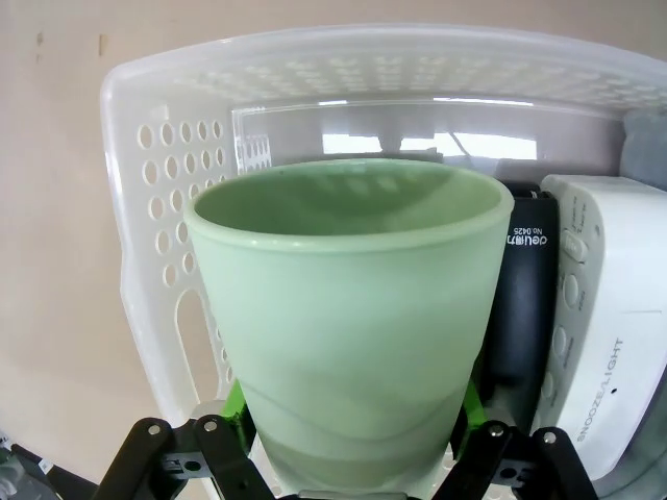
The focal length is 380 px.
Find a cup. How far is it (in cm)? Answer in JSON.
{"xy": [350, 270], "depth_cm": 6.0}
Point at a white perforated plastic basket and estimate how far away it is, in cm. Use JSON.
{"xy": [508, 103], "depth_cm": 14.0}
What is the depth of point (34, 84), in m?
0.17
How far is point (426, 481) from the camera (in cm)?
10.8
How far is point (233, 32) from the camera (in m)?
0.15
